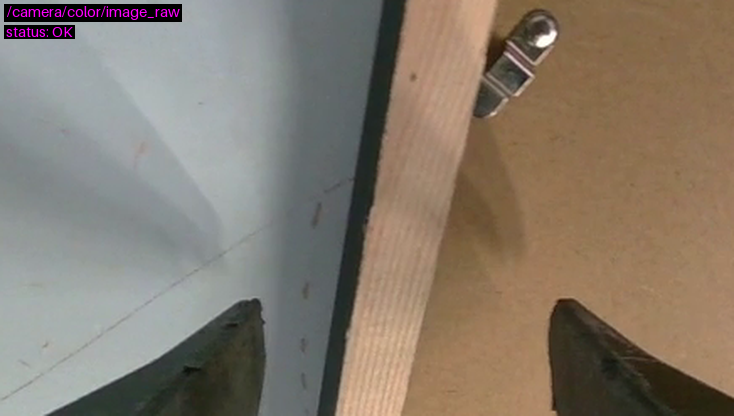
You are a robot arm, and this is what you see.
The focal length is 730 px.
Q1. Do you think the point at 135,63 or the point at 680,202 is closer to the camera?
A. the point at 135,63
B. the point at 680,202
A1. A

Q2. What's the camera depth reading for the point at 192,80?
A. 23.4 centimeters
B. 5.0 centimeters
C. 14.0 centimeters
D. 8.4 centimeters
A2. C

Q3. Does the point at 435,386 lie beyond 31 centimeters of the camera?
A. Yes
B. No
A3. B

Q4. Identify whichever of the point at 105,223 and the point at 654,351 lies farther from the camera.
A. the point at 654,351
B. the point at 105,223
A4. A

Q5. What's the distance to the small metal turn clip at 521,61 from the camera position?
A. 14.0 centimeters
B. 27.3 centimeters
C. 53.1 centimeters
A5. A

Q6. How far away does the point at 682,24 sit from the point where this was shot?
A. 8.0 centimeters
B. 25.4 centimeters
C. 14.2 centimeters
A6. C

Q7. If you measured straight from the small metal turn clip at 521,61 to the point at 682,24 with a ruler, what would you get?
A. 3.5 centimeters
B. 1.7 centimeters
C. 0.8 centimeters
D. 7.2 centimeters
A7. A

